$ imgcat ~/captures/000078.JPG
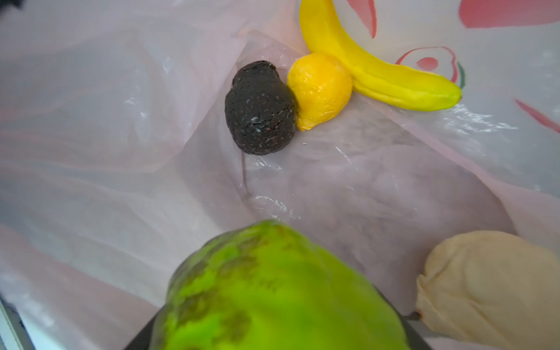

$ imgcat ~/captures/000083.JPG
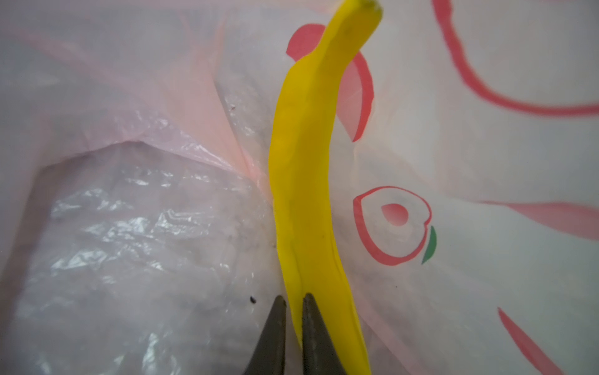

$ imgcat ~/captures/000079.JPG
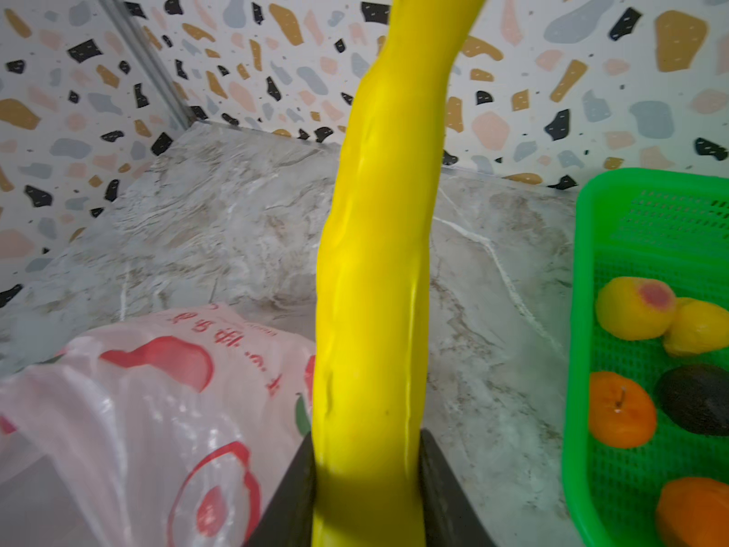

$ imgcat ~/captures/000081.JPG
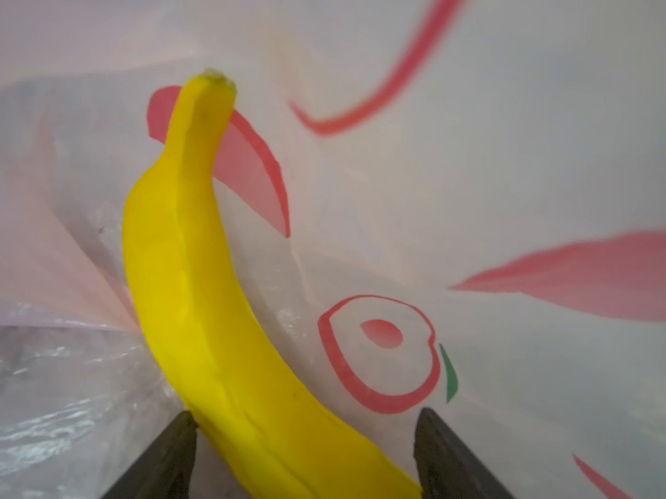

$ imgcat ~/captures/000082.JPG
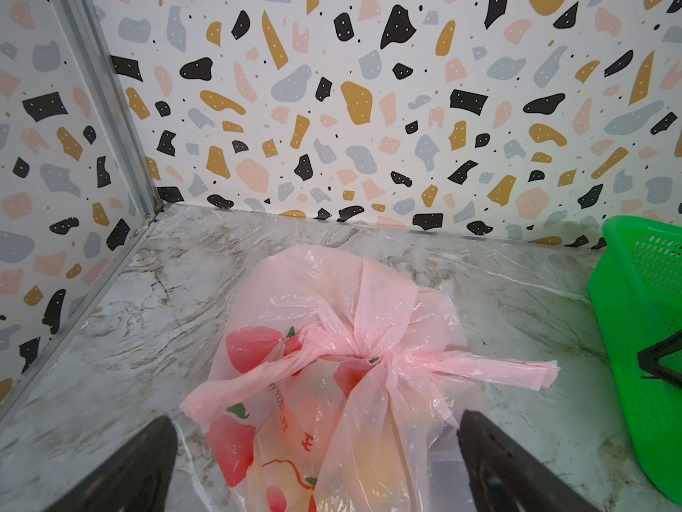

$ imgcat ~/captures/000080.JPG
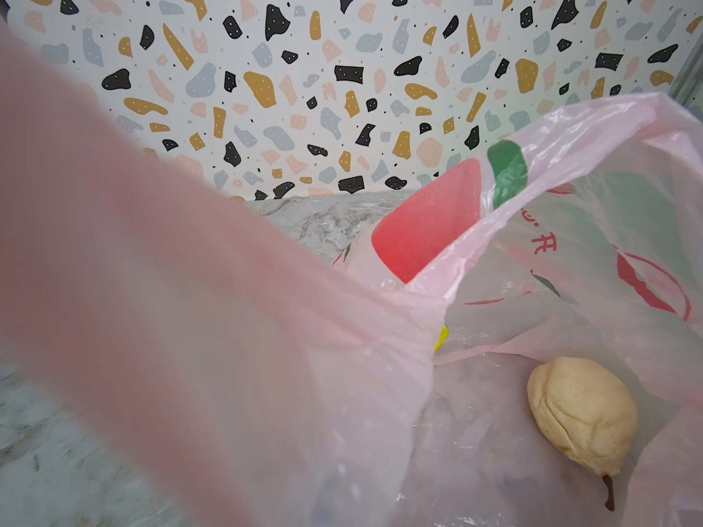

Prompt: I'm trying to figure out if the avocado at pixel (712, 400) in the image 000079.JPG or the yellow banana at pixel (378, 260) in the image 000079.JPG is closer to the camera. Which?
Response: I'd say the yellow banana.

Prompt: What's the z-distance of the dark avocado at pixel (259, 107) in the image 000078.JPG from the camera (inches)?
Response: Its depth is about 6.4 inches.

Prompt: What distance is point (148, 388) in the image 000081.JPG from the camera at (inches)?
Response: Approximately 4.0 inches.

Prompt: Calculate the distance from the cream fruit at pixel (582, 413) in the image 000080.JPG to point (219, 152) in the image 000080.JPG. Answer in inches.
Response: Close to 25.1 inches.

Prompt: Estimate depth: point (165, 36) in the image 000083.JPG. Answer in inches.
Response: It's 5.5 inches away.

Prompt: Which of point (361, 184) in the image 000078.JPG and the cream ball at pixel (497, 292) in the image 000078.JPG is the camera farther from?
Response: point (361, 184) in the image 000078.JPG

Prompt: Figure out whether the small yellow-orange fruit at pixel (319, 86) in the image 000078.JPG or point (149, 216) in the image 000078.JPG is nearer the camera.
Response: Going with the small yellow-orange fruit at pixel (319, 86) in the image 000078.JPG.

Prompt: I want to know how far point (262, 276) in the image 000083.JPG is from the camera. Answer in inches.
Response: Depth: 4.5 inches.

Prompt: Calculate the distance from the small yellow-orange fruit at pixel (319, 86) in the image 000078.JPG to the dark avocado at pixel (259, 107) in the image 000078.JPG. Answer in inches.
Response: Estimated: 2.0 inches.

